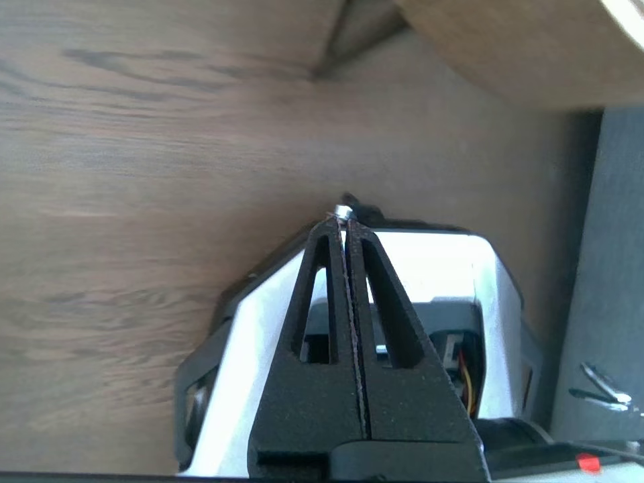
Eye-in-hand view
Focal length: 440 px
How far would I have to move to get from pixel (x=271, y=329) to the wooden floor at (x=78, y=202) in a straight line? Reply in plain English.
Straight line: 41.0 cm.

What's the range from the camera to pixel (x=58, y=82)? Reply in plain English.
Pixel (x=58, y=82) sits about 66.6 cm away.

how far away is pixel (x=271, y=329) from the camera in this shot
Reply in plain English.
The depth is 56.1 cm.

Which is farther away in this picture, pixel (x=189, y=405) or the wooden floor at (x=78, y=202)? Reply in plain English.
Farther: the wooden floor at (x=78, y=202)

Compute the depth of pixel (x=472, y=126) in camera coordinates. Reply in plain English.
Approximately 88.3 cm.

